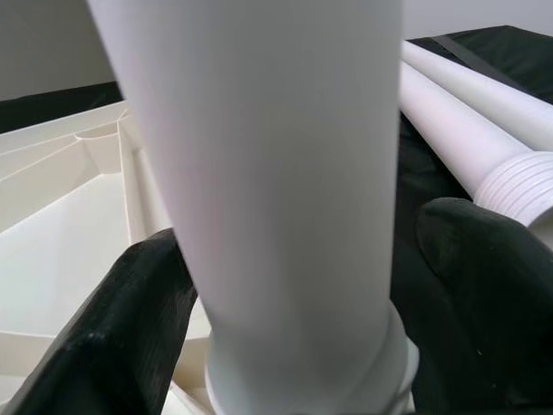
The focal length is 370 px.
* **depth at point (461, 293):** 0.076 m
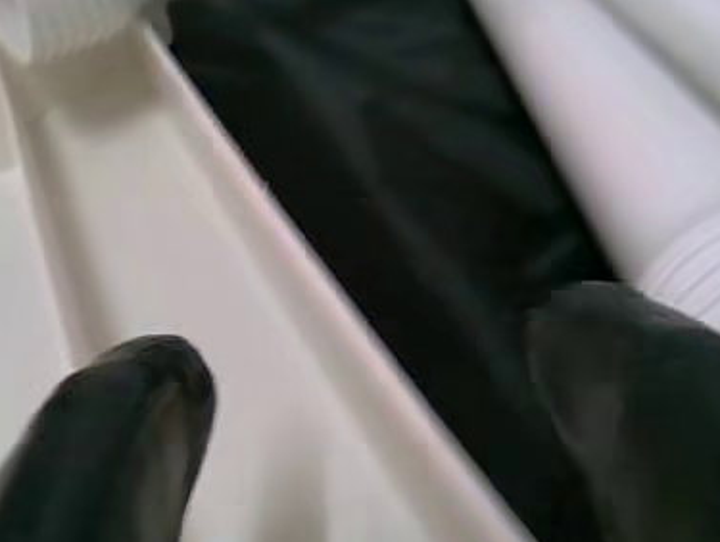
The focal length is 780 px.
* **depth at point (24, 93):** 0.255 m
